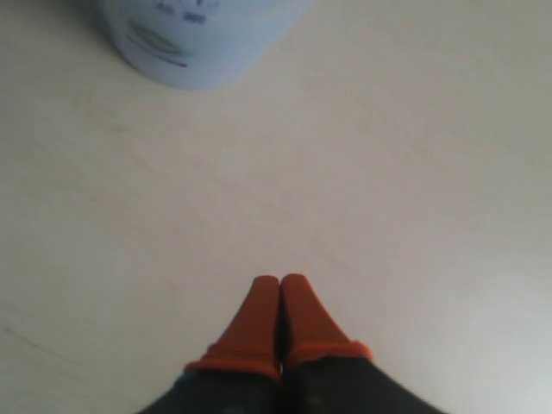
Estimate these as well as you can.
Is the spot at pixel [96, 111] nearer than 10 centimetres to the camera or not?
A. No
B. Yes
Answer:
A.
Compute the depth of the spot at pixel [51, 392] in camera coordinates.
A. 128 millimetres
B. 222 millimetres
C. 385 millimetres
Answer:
B.
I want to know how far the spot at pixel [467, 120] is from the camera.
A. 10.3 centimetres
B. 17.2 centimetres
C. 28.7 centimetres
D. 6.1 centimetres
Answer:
C.
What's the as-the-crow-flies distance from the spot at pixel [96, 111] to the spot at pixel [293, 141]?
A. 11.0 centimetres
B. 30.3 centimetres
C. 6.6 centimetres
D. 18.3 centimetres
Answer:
A.
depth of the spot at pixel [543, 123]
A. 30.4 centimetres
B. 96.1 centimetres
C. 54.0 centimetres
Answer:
A.
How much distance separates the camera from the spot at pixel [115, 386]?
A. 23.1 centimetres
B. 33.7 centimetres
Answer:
A.
